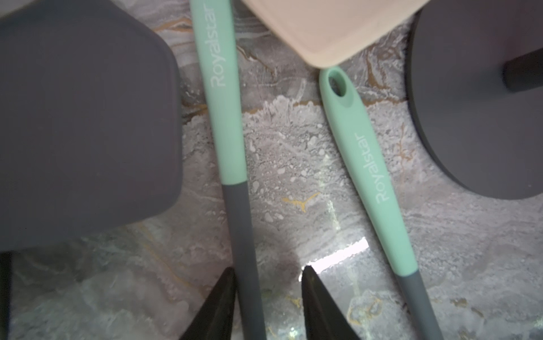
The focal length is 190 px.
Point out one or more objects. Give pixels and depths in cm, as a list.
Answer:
- grey spatula (239, 223): 8.7 cm

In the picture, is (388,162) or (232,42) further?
(388,162)

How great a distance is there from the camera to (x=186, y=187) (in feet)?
0.312

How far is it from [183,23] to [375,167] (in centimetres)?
11.7

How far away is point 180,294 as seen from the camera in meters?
0.095

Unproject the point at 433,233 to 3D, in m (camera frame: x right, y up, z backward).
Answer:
(0.098, -0.038, -0.114)

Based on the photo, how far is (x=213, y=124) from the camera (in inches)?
3.34

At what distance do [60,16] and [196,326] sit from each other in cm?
13.0

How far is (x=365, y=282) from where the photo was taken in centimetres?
10.8

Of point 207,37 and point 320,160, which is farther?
point 320,160

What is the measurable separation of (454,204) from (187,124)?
0.527 ft

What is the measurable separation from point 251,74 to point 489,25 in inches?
5.67

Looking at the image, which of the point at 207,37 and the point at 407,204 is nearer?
the point at 207,37

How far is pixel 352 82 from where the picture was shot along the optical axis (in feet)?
0.350

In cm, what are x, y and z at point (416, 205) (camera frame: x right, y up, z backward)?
(8.7, -2.1, -11.3)

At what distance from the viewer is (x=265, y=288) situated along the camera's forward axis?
10.1cm

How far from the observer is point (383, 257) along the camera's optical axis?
11.0cm

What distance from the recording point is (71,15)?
0.083 metres
